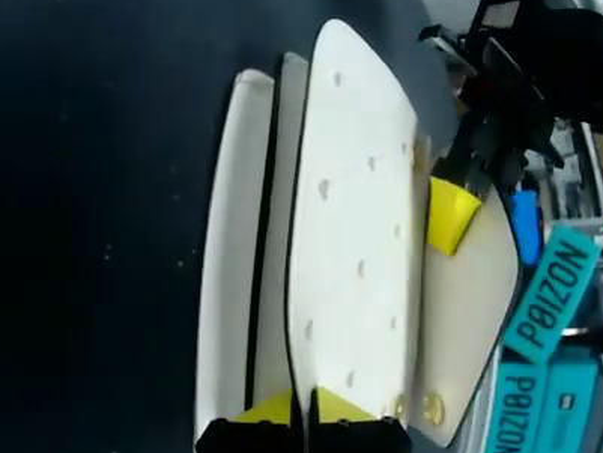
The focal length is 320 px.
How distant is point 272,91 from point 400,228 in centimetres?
9.9

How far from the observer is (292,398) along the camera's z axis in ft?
0.306

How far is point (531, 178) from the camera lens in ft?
7.049

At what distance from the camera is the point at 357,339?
12.7 cm

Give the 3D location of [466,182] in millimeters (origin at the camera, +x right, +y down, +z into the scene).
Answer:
(85, -25, 149)

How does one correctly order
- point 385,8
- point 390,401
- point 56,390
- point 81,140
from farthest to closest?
point 385,8 > point 390,401 > point 81,140 > point 56,390

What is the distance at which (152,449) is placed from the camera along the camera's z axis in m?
0.093

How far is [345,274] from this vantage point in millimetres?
125

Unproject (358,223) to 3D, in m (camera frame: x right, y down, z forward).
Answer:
(0.024, -0.001, 0.135)

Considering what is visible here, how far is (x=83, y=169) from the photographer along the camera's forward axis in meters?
0.095

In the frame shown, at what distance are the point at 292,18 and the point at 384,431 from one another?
23.9 cm

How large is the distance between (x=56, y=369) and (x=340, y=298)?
0.362 ft

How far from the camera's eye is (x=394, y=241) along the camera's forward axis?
0.156m

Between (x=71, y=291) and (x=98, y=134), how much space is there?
0.058m

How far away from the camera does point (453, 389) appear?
13.4 centimetres

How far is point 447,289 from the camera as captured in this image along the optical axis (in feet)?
0.518

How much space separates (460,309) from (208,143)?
0.477 feet

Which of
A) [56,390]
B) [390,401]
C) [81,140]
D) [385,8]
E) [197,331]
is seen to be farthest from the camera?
[385,8]

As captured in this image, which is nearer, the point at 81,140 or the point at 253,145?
the point at 81,140

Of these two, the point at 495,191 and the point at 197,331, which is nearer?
the point at 197,331

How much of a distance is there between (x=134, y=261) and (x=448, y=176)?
15.3cm

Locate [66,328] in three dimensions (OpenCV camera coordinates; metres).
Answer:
(-0.080, 0.031, 0.082)
